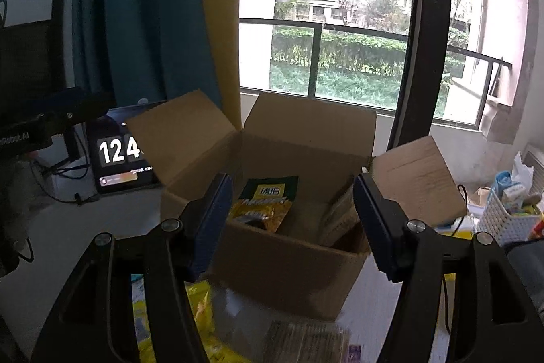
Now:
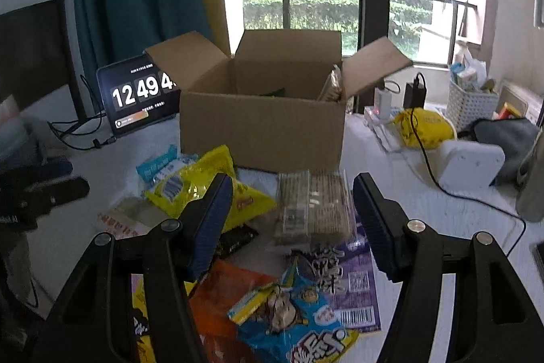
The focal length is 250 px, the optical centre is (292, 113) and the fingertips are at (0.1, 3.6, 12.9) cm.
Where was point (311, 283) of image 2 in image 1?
out of view
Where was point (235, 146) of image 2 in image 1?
[224, 271]
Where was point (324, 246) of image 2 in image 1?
out of view
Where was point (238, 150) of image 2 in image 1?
[227, 275]
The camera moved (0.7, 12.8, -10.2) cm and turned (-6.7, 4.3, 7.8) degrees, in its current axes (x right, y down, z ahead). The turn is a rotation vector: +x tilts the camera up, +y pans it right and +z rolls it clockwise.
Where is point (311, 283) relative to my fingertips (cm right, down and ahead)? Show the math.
Same point in image 1: out of view, so can't triangulate
Estimated depth ≈ 19.3 cm
Right of the camera ≈ 1.8 cm
Down from the camera ≈ 15.8 cm
From the fingertips = (right, down, depth) − fingertips = (1.8, 15.8, 19.3) − (0.1, 3.6, 12.9) = (1.7, 12.2, 6.4) cm
Is that point where the fingertips would close? no
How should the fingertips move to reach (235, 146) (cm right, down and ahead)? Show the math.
Same point in image 1: (224, 271)
Lens distortion: too large to triangulate
Estimated depth ≈ 37.9 cm
Right of the camera ≈ -8.8 cm
Down from the camera ≈ 5.1 cm
From the fingertips = (right, down, depth) − fingertips = (-8.8, 5.1, 37.9) − (0.1, 3.6, 12.9) = (-8.9, 1.5, 25.0) cm
Is that point where the fingertips would close? no
